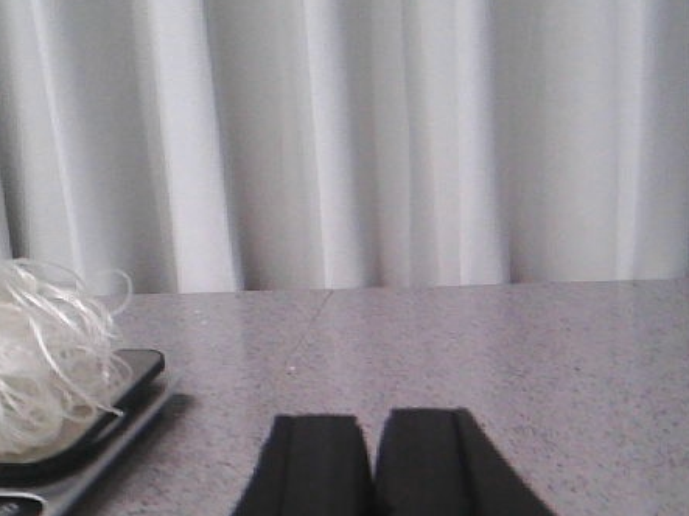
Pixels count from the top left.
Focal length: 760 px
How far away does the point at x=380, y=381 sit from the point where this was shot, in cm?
Looks like 50.8cm.
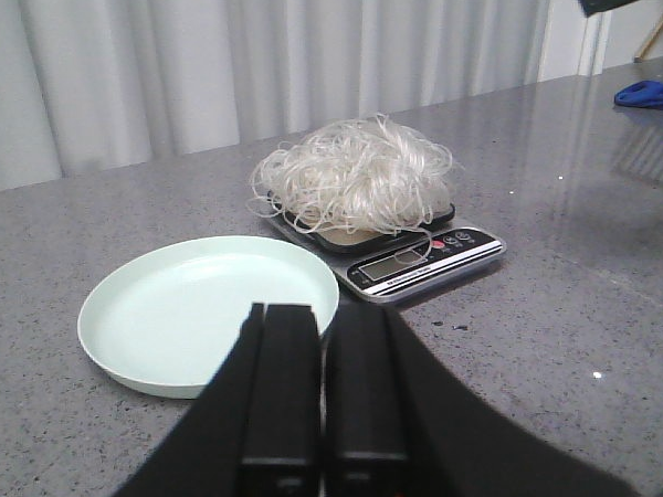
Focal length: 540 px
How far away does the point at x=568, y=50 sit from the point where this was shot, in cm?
Looks like 110.6cm.
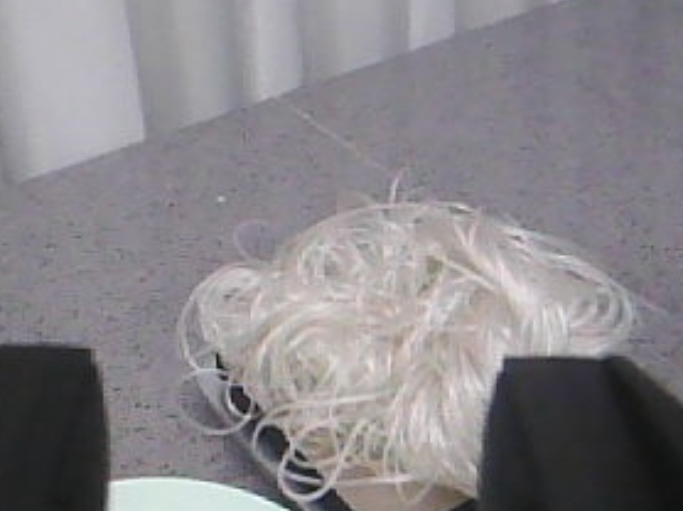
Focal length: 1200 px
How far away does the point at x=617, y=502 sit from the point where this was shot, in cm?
Looks like 9.6cm.
